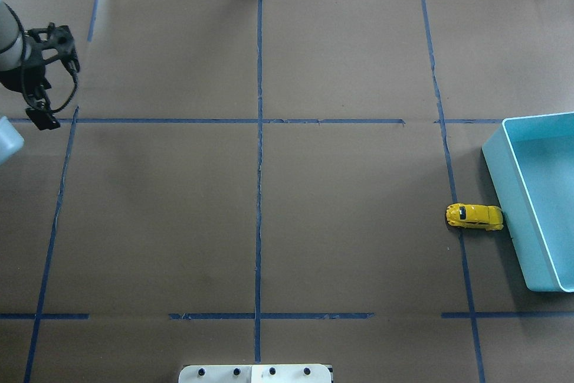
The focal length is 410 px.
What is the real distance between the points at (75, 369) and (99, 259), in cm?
18.9
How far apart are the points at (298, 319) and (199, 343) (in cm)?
18.3
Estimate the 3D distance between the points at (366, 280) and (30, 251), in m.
0.643
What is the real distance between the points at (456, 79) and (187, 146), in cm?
62.3
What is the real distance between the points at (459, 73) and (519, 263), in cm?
43.0
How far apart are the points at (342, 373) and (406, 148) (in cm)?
46.1
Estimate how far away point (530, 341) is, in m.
0.746
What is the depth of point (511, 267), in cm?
79.3
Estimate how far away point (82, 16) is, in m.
0.988
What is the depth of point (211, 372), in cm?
70.9
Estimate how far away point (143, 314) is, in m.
0.757
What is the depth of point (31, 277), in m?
0.776
